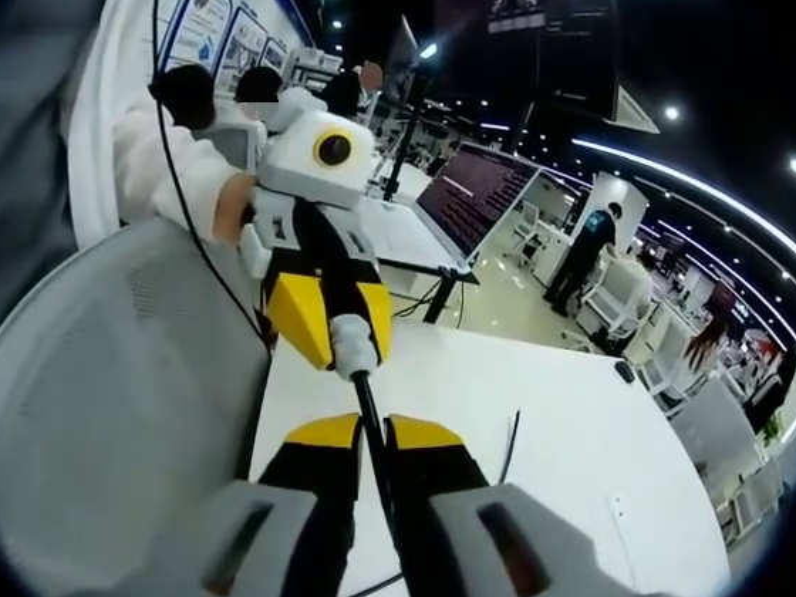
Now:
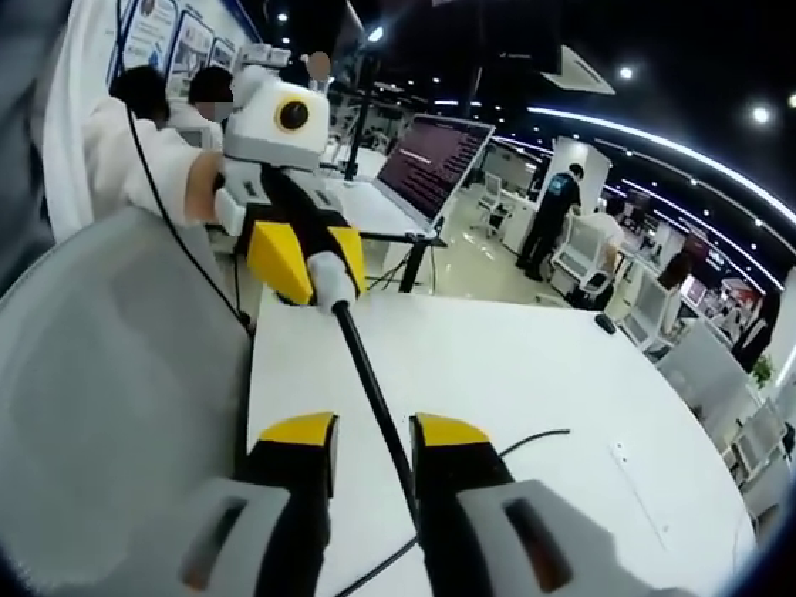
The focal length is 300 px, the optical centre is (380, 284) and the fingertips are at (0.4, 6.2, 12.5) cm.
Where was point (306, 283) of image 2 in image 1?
[325, 349]
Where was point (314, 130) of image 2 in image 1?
[355, 166]
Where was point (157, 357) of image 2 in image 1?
[173, 369]
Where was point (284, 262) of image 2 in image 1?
[305, 323]
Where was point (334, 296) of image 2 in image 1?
[354, 365]
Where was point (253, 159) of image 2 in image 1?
[287, 192]
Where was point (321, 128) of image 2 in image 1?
[363, 165]
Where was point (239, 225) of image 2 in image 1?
[263, 269]
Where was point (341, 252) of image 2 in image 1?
[367, 312]
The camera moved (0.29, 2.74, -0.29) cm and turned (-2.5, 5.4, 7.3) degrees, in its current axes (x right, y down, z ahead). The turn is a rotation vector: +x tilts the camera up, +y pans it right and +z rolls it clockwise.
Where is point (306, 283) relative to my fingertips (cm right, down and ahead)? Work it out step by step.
Same point in image 1: (325, 349)
Lens distortion: small
Without the rotation = (325, 349) rotated by (2.5, -5.4, -7.3) degrees = (304, 345)
Disparity in y = 345 - 283 = 62 px
Pixels from centre = 345 - 284 = 61 px
Depth = (focal length * move down - pixels from centre * move ahead) / disparity = (300 * 2.74 - 61 * (-0.29)) / 62 = (822 - (-17.69)) / 62 = 839.69 / 62 = 13.5 cm
Right of the camera = (x - centre x) * depth / focal length = (306 - 380) * 13.5 / 300 = -3.3 cm
Down from the camera = (y - centre y) * depth / focal length = (283 - 284) * 13.5 / 300 = 0.0 cm
Offset = (right, down, depth) - fingertips = (-3.3, 0.0, 13.5) - (0.4, 6.2, 12.5) = (-3.7, -6.2, 1.0) cm
Would closing now pinch that exact spot? no
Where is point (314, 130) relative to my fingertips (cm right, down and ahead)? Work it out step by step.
Same point in image 1: (355, 166)
Lens distortion: too large to triangulate
Estimated depth ≈ 20.5 cm
Right of the camera ≈ -5.1 cm
Down from the camera ≈ -11.9 cm
Offset = (right, down, depth) - fingertips = (-5.1, -11.9, 20.5) - (0.4, 6.2, 12.5) = (-5.5, -18.1, 8.0) cm
Would closing now pinch that exact spot? no
